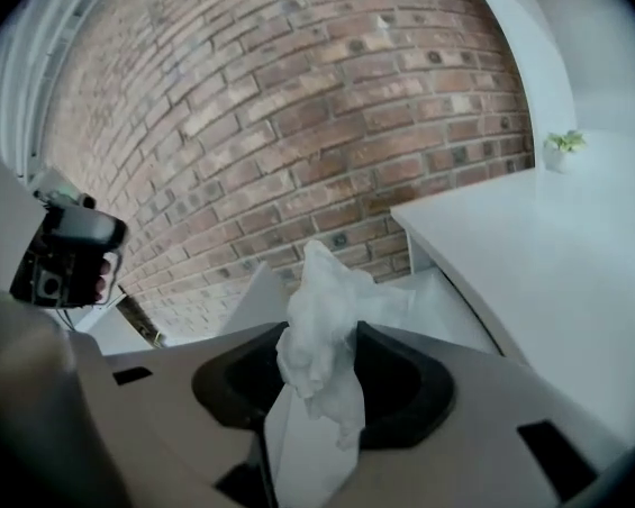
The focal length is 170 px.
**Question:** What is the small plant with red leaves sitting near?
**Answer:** The small plant's leaves are green, not red, and it sits near the curved white edge by the brick wall.

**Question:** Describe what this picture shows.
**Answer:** A wide-angle view shows a crumpled white item at black gripper jaws, with a brick wall, a white surface with a small green plant, and a black device at the left.

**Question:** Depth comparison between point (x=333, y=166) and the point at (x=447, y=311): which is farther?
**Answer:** Point (x=333, y=166)

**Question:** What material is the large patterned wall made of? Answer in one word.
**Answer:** Brick

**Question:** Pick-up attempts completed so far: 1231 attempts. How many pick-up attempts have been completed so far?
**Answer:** So far, 1231 attempts have been completed.

